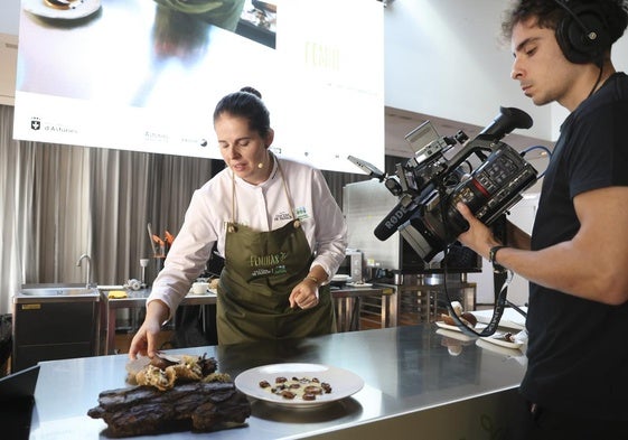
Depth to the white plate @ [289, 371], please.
1.38 m.
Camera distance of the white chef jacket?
1.92 m.
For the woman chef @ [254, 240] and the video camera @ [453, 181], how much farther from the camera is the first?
0.43 m.
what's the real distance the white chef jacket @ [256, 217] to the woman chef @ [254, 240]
0.11 m.
